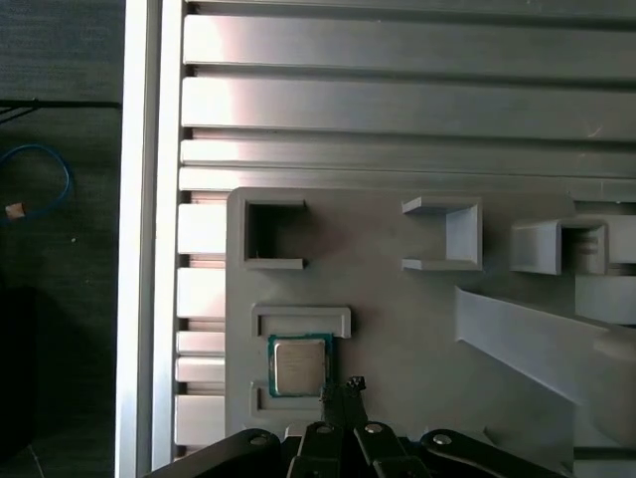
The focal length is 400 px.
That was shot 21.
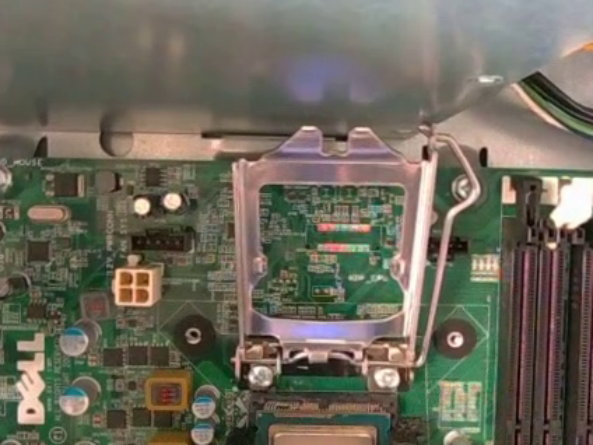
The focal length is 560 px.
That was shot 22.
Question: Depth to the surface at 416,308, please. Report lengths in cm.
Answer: Maybe 14.4 centimeters.

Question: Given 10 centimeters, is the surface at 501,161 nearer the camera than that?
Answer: no

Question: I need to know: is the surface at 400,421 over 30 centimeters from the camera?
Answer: no

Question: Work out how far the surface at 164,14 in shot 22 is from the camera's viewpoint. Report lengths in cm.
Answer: About 6.3 centimeters.

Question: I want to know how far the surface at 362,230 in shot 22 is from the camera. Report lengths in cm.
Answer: It's roughly 15.8 centimeters from the lens.

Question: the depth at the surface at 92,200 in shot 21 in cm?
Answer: The surface at 92,200 in shot 21 sits about 109.2 centimeters away.

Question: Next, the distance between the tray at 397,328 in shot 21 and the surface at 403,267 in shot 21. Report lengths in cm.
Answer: I get 3.8 centimeters.

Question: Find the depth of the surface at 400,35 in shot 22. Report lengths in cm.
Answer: Depth: 6.9 centimeters.

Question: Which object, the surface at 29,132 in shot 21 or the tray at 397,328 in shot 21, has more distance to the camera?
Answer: Looks like the surface at 29,132 in shot 21.

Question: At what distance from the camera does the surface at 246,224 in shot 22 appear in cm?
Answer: Looks like 13.7 centimeters.

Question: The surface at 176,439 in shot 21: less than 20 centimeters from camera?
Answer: no

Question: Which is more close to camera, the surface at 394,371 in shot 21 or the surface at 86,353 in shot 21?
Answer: Should be the surface at 394,371 in shot 21.

